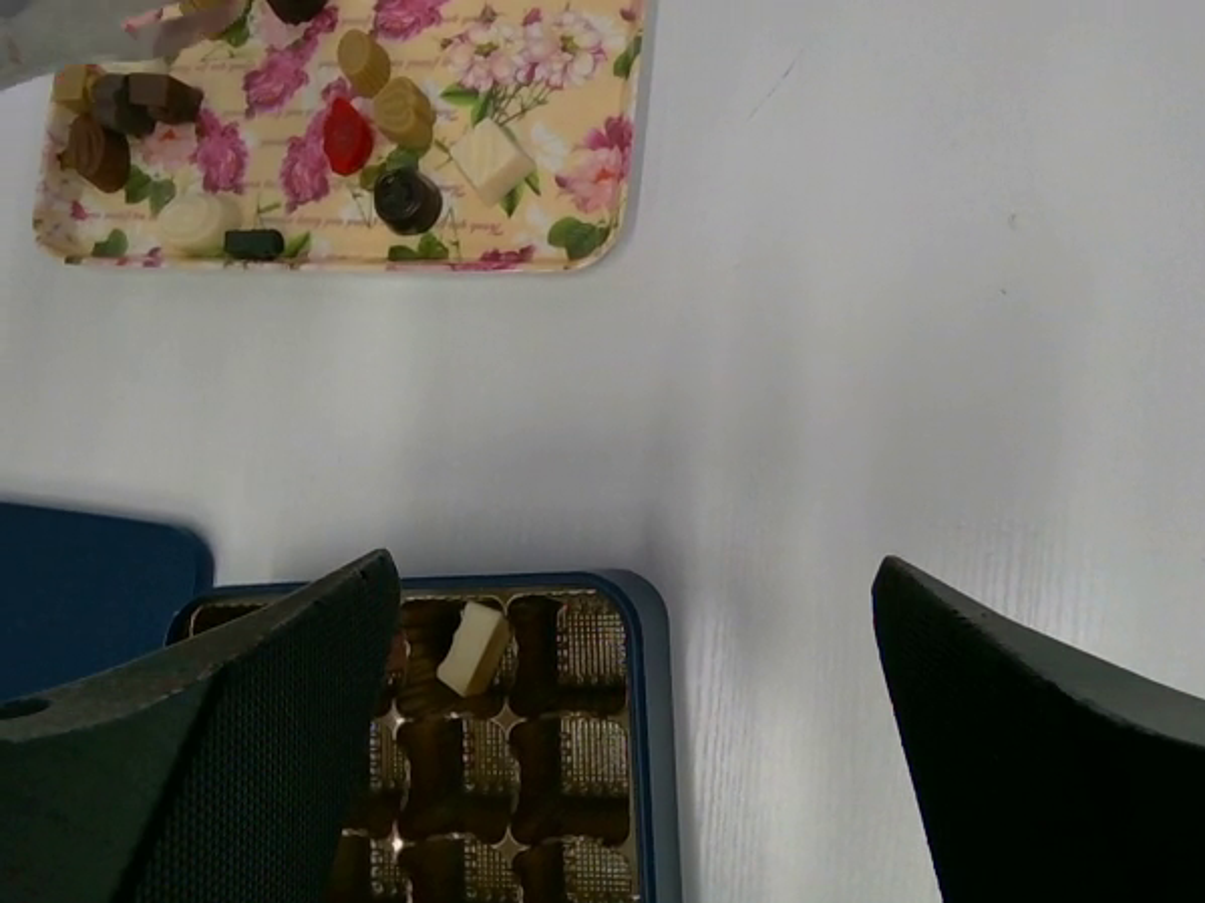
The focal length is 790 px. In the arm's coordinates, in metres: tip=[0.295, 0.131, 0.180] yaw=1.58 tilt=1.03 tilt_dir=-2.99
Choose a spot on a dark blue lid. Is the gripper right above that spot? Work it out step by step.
Dark blue lid: at (91, 584)
Spot straight below the gripper: (732, 585)
Gap right in the image ≈ -0.301 m
Gap up in the image ≈ -0.002 m
Image right, in the arm's axes = (cos(yaw), sin(yaw)) = (cos(1.58), sin(1.58)) = (-0.009, 1.000)
Image up, in the arm's axes = (-sin(yaw), cos(yaw)) = (-1.000, -0.009)
Move = gap right × image right + gap up × image up = -0.301 × (-0.009, 1.000) + (-0.002) × (-1.000, -0.009) = (0.005, -0.301) m
New position = tip + move = (0.295, 0.131) + (0.005, -0.301) = (0.300, -0.170) m
Distance to move = √(0.005² + (-0.301)²) = 0.301 m
Lined up (within 0.02 m)? 0.301 ≥ 0.02, so no
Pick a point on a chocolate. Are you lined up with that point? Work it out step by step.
Chocolate: at (409, 202)
Spot straight below the gripper: (732, 585)
Gap right in the image ≈ -0.134 m
Gap up in the image ≈ 0.160 m
Image right, in the arm's axes = (cos(yaw), sin(yaw)) = (cos(1.58), sin(1.58)) = (-0.009, 1.000)
Image up, in the arm's axes = (-sin(yaw), cos(yaw)) = (-1.000, -0.009)
Move = gap right × image right + gap up × image up = -0.134 × (-0.009, 1.000) + 0.160 × (-1.000, -0.009) = (-0.159, -0.135) m
New position = tip + move = (0.295, 0.131) + (-0.159, -0.135) = (0.136, -0.004) m
Distance to move = √((-0.159)² + (-0.135)²) = 0.209 m
Lined up (within 0.02 m)? 0.209 ≥ 0.02, so no
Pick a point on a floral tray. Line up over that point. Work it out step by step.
Floral tray: at (548, 69)
Spot straight below the gripper: (732, 585)
Gap right in the image ≈ -0.078 m
Gap up in the image ≈ 0.223 m
Image right, in the arm's axes = (cos(yaw), sin(yaw)) = (cos(1.58), sin(1.58)) = (-0.009, 1.000)
Image up, in the arm's axes = (-sin(yaw), cos(yaw)) = (-1.000, -0.009)
Move = gap right × image right + gap up × image up = -0.078 × (-0.009, 1.000) + 0.223 × (-1.000, -0.009) = (-0.222, -0.080) m
New position = tip + move = (0.295, 0.131) + (-0.222, -0.080) = (0.073, 0.051) m
Distance to move = √((-0.222)² + (-0.080)²) = 0.236 m
Already lined up (within 0.02 m)? 0.236 ≥ 0.02, so no
